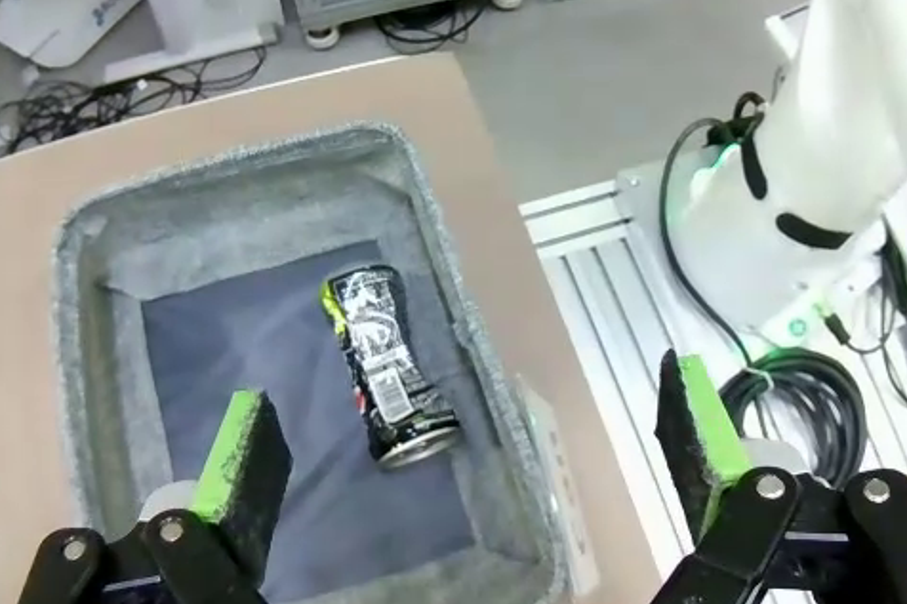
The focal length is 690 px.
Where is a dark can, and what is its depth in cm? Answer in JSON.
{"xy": [414, 425], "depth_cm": 34.3}
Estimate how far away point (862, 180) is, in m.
0.375
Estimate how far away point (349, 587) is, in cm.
34.0
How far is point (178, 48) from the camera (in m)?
1.684
